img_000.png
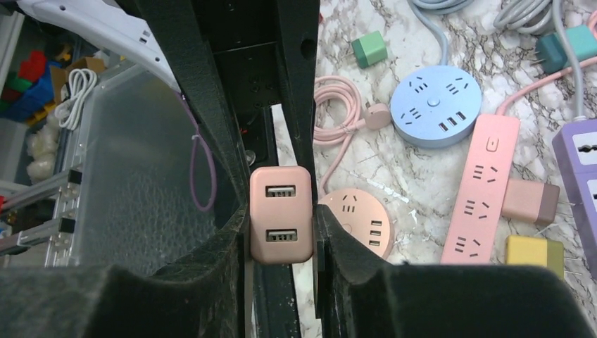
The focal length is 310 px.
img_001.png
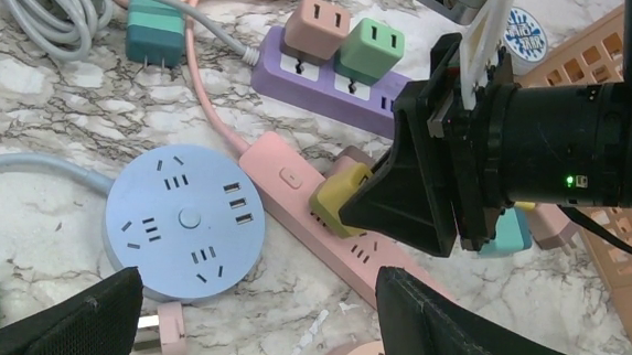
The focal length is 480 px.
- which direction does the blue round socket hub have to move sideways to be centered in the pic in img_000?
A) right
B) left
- B
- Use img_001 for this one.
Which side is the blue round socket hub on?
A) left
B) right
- A
